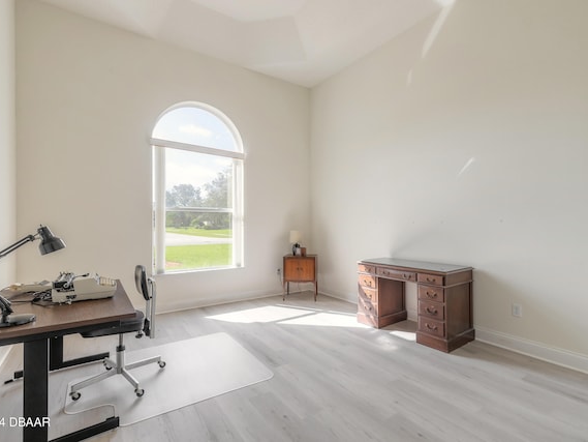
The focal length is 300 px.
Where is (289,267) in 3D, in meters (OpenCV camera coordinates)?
(-0.06, 0.72, 4.65)

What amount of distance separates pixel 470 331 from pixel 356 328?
1146 millimetres

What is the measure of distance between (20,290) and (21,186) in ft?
5.03

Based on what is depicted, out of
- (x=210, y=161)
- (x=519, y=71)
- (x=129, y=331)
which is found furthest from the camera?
(x=210, y=161)

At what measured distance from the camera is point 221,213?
452 centimetres

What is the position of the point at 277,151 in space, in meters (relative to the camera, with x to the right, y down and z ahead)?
(-0.27, -1.13, 4.92)

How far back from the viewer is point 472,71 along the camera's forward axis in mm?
3042

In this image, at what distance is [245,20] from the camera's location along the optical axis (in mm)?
3885

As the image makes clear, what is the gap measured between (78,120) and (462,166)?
4.25 meters

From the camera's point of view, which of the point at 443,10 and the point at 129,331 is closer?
the point at 129,331

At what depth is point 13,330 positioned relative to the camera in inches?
56.5

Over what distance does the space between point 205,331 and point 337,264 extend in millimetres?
2271

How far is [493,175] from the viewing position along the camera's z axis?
2.89 metres

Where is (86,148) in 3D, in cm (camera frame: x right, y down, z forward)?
(-237, -83, 347)

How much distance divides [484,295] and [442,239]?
26.7 inches

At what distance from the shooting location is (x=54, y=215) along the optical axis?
130 inches

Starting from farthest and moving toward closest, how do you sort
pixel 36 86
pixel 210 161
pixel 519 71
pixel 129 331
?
1. pixel 210 161
2. pixel 36 86
3. pixel 519 71
4. pixel 129 331

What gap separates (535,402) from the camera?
196 cm

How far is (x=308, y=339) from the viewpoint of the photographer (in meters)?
3.08

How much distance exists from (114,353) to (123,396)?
835mm

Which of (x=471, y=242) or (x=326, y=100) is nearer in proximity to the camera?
(x=471, y=242)

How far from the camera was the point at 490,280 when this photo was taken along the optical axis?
2929 mm
